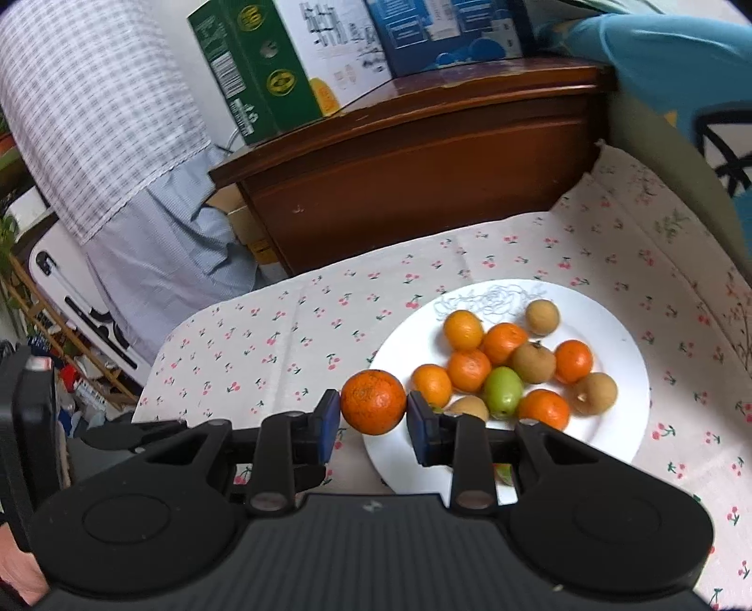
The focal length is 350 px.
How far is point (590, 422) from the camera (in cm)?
18.5
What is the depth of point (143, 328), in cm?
64.3
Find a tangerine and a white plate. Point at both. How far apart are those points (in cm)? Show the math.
Tangerine: pixel (374, 399), depth ≈ 13.7 cm
White plate: pixel (416, 342), depth ≈ 28.3 cm
Gap across the image ≈ 3.7 cm
Depth gap = 28.3 - 13.7 = 14.6 cm
Distance = √(gap across the image² + depth gap²) = √(3.7² + 14.6²) = 15.1 cm
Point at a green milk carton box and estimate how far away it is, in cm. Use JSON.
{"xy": [285, 64], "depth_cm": 28.9}
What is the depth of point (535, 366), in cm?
20.1
